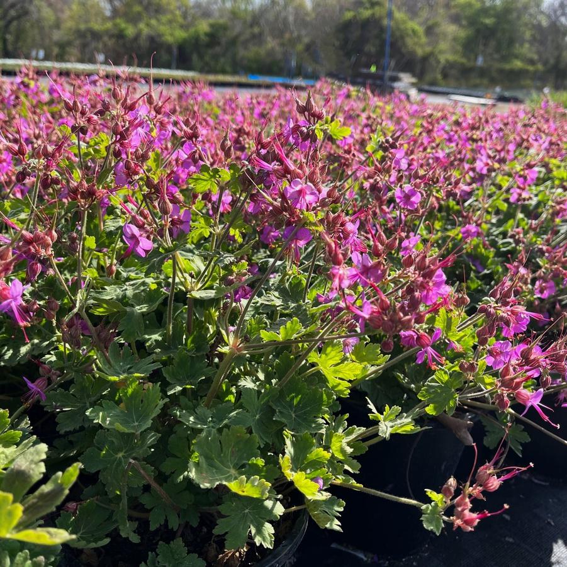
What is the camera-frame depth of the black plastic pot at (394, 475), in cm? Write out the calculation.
Opposite edges: (361, 397), (361, 551)
Real size across the view ~ 16.9 cm
Size in pixels = 551 - 397 = 154 px
Focal length ~ 580 px
Distance = focal length * real size / size in pixels = 580 * 16.9 / 154 = 63.6 cm
